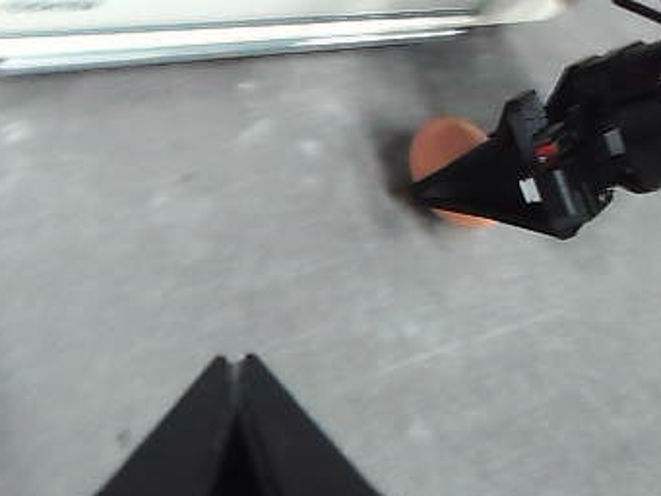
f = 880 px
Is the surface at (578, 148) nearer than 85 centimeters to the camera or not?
yes

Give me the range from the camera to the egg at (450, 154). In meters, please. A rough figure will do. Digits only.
0.45

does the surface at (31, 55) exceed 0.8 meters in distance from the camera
no

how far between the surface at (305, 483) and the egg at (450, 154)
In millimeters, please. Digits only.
374

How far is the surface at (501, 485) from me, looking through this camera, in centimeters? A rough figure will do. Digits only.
40

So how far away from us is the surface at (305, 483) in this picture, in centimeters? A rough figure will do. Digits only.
9

